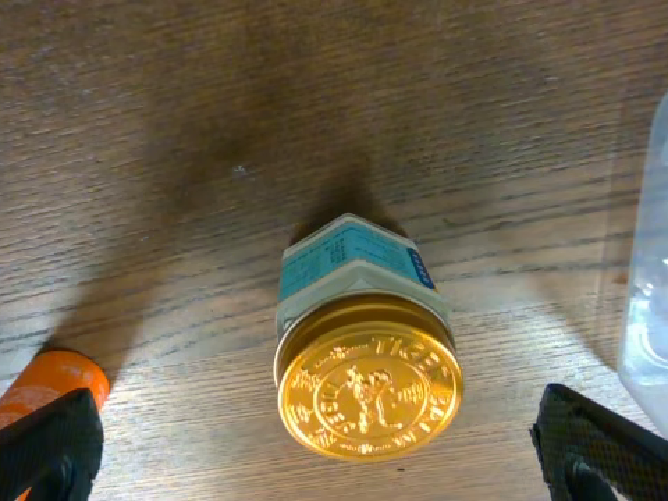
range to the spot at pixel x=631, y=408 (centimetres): 17.1
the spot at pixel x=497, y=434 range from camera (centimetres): 17.4
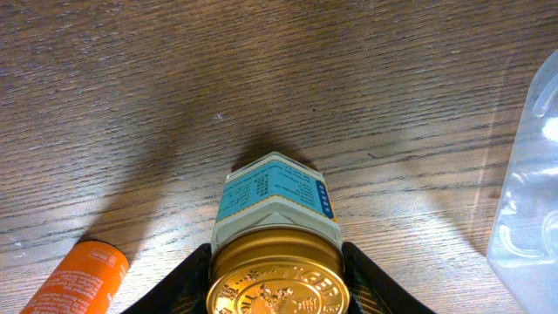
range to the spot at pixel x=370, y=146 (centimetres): 11.3
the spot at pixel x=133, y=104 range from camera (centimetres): 10.3
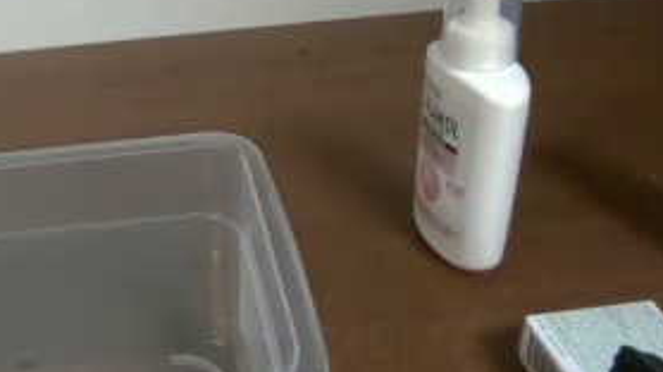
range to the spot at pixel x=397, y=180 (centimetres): 44.4
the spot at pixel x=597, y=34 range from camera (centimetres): 60.8
